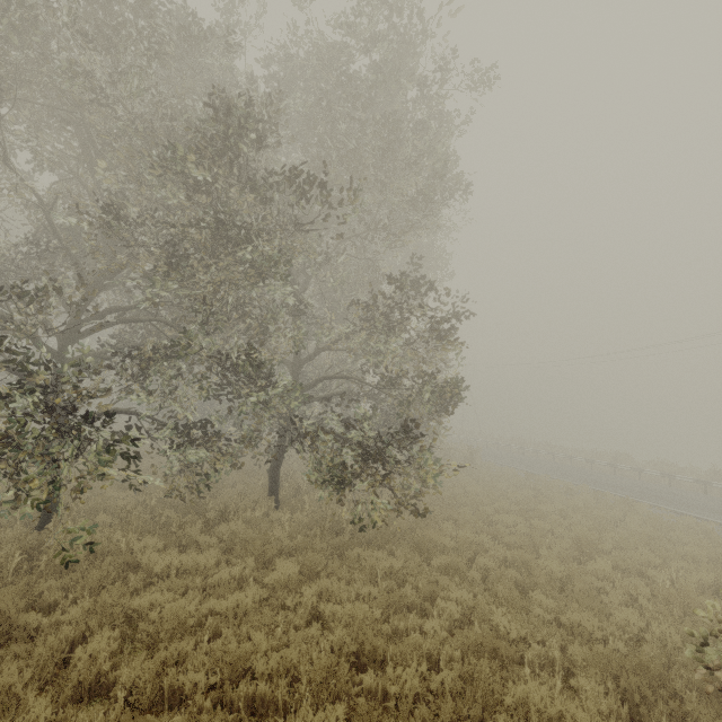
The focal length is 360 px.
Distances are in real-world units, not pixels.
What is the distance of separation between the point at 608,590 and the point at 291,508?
8813mm

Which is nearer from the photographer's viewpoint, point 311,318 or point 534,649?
point 534,649

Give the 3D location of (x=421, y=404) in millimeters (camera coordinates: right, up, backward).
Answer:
(1880, -1353, -11242)

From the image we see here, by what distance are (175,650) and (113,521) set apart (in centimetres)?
623

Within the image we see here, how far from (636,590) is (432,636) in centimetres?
560

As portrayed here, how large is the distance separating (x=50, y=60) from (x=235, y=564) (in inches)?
469

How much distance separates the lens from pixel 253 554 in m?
8.41

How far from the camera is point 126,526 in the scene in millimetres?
8961

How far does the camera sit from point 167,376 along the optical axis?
331 inches

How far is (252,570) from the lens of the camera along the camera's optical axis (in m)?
8.10

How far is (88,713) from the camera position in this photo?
4.02 m

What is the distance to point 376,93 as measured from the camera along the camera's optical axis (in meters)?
10.3

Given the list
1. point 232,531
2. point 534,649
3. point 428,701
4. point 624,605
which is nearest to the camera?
point 428,701

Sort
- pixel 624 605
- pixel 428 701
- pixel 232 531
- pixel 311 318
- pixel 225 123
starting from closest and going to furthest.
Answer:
1. pixel 428 701
2. pixel 225 123
3. pixel 624 605
4. pixel 232 531
5. pixel 311 318

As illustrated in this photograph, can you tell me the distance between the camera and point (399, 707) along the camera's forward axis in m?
4.69

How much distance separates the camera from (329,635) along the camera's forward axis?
5.53 m

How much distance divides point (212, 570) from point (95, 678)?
286 centimetres

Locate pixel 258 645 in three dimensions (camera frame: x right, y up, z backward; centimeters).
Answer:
(-152, -423, -536)

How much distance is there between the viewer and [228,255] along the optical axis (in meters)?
7.73

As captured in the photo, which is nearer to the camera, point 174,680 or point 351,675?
point 174,680

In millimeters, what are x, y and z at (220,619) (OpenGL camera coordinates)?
(-2359, -4348, -6062)

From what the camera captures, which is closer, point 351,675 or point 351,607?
point 351,675

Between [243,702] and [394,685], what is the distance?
1990 millimetres
